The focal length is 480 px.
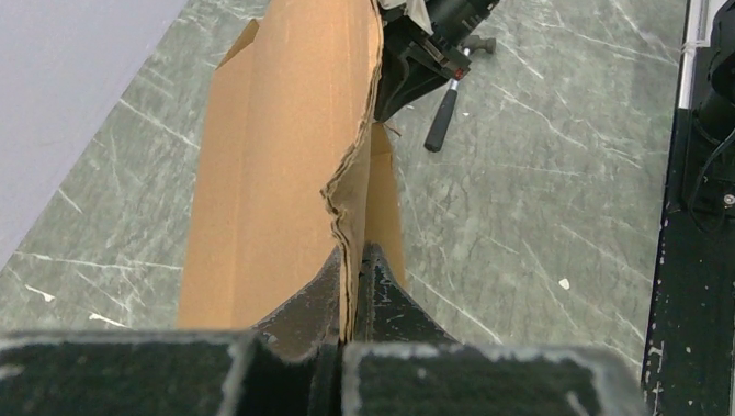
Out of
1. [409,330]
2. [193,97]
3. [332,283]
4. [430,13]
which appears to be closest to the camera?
[409,330]

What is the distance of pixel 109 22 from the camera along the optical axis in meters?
0.65

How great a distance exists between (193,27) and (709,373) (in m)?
0.76

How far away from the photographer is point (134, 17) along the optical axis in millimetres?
687

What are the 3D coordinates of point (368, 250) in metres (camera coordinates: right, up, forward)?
(0.000, -0.012, 0.132)

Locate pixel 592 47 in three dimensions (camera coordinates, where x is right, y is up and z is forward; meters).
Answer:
(0.265, 0.188, 0.541)

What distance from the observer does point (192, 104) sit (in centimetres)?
64.8

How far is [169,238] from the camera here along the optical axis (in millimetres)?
558

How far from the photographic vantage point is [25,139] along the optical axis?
0.59m

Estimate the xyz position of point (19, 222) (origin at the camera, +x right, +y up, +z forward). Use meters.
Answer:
(-0.438, -0.018, 0.605)

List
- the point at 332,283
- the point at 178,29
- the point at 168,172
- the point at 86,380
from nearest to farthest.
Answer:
the point at 86,380 → the point at 332,283 → the point at 168,172 → the point at 178,29

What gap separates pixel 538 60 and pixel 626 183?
18.4 cm

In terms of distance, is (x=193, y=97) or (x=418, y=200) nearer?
(x=418, y=200)

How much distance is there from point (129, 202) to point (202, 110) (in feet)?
0.49

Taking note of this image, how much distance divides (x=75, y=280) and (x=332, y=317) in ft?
1.92

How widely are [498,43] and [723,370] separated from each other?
1.347 ft

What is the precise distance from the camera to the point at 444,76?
41.5 centimetres

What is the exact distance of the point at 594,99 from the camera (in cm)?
51.0

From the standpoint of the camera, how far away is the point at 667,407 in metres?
0.37

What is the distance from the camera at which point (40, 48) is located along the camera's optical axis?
581 mm

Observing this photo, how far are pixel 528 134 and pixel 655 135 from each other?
0.13 metres

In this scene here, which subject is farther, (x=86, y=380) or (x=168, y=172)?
(x=168, y=172)
